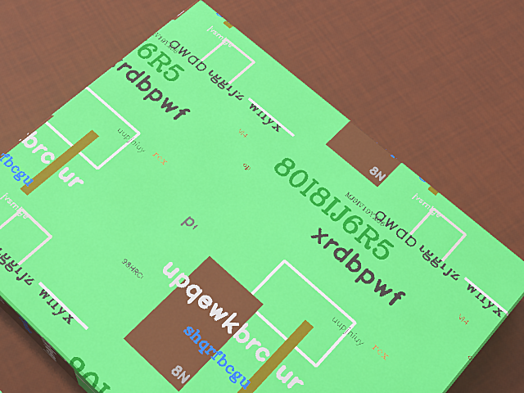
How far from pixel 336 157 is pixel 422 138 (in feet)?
0.159

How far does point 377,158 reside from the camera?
29.5 centimetres

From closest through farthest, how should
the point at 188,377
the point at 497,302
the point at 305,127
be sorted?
the point at 188,377
the point at 497,302
the point at 305,127

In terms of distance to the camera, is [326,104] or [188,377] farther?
[326,104]

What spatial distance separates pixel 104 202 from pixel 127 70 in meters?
0.051

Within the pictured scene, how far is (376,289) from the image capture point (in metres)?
0.274

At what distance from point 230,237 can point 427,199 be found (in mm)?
67

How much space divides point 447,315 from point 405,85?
10.2 cm

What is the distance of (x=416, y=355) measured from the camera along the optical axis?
0.266m

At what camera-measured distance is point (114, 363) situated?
255mm

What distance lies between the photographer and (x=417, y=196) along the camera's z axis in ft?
0.953

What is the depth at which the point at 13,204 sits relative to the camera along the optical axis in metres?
0.274

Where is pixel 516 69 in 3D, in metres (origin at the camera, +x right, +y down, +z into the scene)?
(0.100, -0.050, 0.345)

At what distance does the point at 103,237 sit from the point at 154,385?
49 mm

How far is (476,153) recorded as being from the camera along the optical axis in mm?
326

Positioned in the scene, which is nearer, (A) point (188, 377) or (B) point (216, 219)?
(A) point (188, 377)

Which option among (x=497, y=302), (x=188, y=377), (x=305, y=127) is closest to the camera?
(x=188, y=377)

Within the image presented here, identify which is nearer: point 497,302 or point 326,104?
point 497,302

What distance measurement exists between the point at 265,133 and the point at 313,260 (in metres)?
0.048

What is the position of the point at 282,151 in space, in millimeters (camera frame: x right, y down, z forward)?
(7, -15, 292)

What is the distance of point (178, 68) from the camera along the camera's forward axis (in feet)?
0.993

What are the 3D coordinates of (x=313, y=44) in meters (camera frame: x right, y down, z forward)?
(0.020, -0.059, 0.340)

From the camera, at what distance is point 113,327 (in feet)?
0.853
